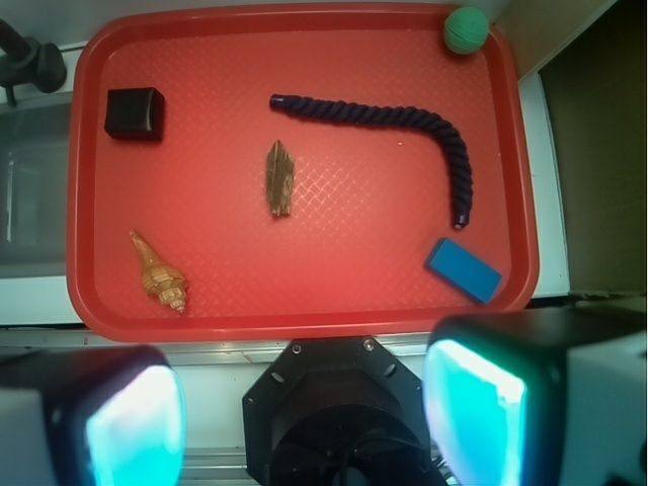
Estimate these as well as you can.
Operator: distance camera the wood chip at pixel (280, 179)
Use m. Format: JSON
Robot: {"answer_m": 0.282}
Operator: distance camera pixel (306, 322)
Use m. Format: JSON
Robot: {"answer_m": 0.275}
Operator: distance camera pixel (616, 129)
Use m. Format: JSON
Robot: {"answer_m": 0.233}
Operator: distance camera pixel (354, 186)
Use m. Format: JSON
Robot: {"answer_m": 0.291}
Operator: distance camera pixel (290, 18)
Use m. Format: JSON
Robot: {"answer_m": 0.289}
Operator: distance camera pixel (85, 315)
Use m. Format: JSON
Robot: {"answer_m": 0.268}
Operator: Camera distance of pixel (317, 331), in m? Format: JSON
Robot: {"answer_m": 0.272}
